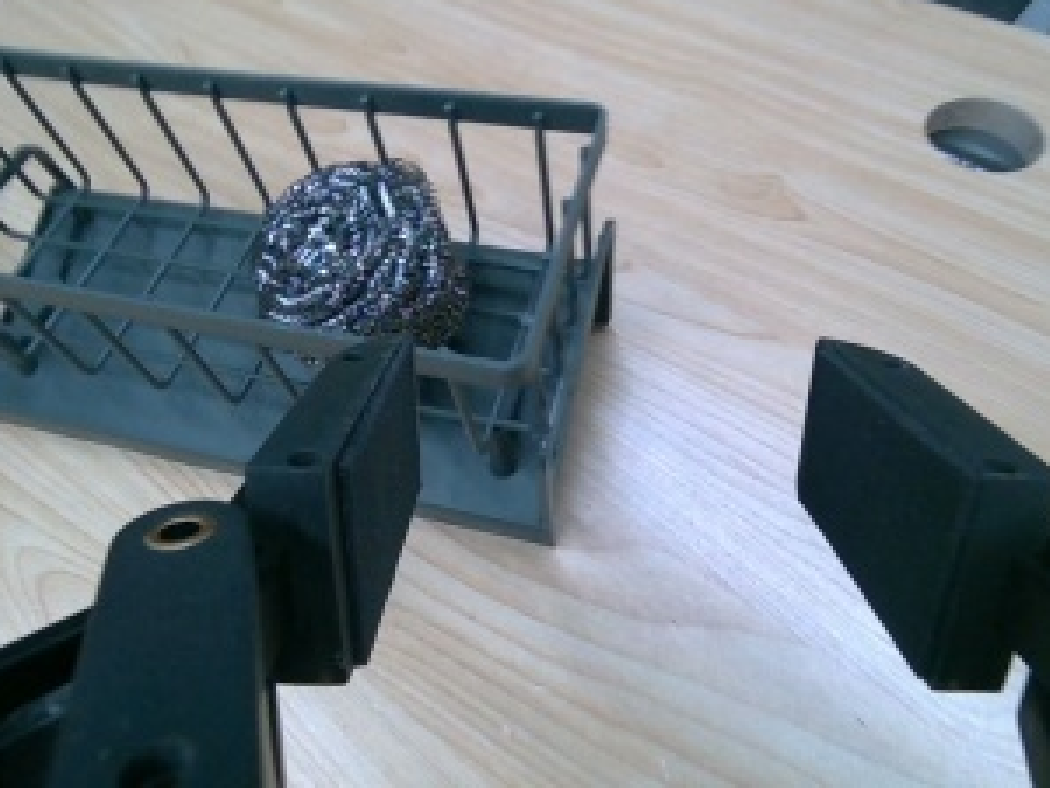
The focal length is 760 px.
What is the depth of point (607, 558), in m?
0.247
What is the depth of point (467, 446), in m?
0.252
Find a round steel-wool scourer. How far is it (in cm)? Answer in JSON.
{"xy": [362, 274], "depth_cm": 20.2}
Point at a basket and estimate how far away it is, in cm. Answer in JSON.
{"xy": [50, 257], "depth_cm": 29.2}
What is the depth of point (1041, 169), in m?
0.325
